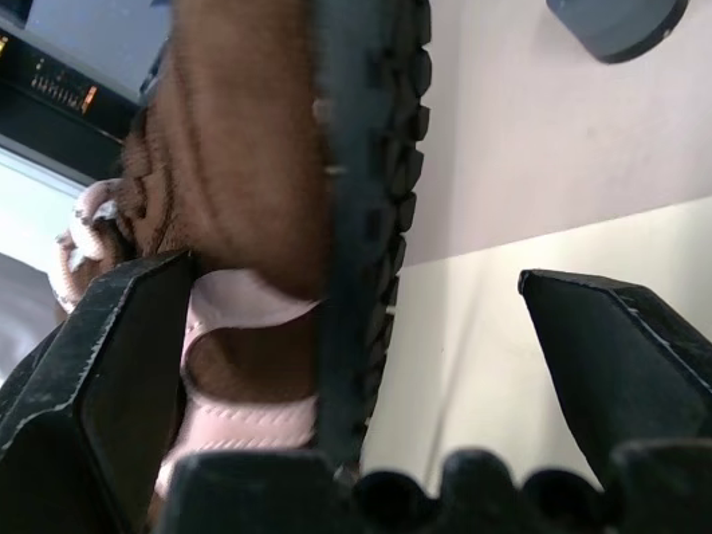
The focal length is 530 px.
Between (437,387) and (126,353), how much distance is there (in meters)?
0.296

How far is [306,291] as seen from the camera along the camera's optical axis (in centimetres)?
10.1

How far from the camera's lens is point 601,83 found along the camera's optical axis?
0.372 meters

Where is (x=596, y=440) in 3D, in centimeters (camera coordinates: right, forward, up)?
(3.7, 8.3, -2.7)

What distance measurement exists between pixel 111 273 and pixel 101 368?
2.2 centimetres

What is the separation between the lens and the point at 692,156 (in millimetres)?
292

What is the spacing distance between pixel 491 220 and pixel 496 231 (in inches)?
0.49

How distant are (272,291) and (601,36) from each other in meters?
0.343

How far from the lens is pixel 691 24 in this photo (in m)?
0.331

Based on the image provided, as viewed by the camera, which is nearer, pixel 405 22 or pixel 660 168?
pixel 405 22

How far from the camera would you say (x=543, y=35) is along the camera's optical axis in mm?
440

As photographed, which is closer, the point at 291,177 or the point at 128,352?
the point at 128,352

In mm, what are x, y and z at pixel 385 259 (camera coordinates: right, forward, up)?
(6, 103, 2)

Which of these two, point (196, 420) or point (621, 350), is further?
point (196, 420)

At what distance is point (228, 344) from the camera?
4.17 inches

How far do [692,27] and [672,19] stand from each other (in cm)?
1.3

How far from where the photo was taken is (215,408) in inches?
4.34

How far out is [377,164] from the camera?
9.3 centimetres

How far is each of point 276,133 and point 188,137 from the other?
17 mm

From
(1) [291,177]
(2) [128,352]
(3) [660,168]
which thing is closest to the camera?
(2) [128,352]

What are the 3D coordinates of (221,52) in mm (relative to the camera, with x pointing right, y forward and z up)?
(-22, 86, 36)

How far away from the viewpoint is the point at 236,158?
9.2cm

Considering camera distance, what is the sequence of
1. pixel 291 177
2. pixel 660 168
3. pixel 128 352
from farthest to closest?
pixel 660 168
pixel 291 177
pixel 128 352
